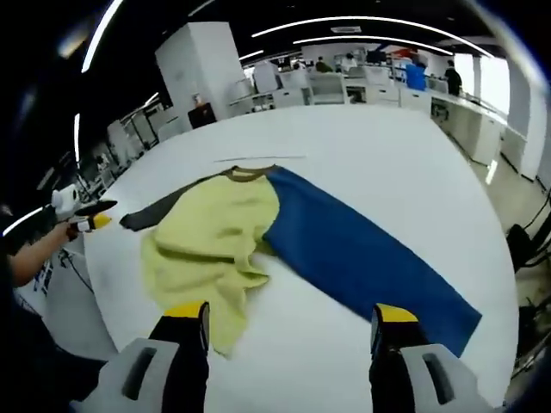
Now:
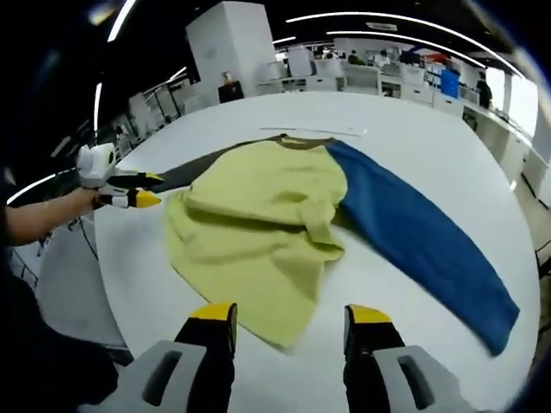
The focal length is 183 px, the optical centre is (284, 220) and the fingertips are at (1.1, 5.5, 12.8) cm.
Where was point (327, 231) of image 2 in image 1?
[246, 263]
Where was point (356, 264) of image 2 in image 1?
[282, 288]
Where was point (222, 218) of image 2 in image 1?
[181, 254]
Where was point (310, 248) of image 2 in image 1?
[239, 276]
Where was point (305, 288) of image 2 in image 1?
[236, 309]
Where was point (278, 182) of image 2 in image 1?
[223, 218]
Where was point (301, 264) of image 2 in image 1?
[230, 290]
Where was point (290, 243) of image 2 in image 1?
[225, 273]
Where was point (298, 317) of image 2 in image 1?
[233, 330]
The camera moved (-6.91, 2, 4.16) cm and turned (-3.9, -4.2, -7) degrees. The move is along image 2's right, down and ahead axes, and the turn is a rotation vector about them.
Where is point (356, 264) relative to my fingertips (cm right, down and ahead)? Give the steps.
Same point in image 1: (282, 288)
Lens distortion: too large to triangulate
Estimated depth ~ 16.1 cm
Right of the camera ~ 6.8 cm
Down from the camera ~ 4.2 cm
From the fingertips = (right, down, depth) - fingertips = (6.8, 4.2, 16.1) - (1.1, 5.5, 12.8) = (5.7, -1.3, 3.3) cm
If I closed now, would that point be between the fingertips? no
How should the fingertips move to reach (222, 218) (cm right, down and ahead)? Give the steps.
Same point in image 1: (181, 254)
Lens distortion: too large to triangulate
Estimated depth ~ 23.2 cm
Right of the camera ~ -8.2 cm
Down from the camera ~ -0.2 cm
From the fingertips = (right, down, depth) - fingertips = (-8.2, -0.2, 23.2) - (1.1, 5.5, 12.8) = (-9.3, -5.7, 10.4) cm
If I closed now, would that point be between the fingertips? no
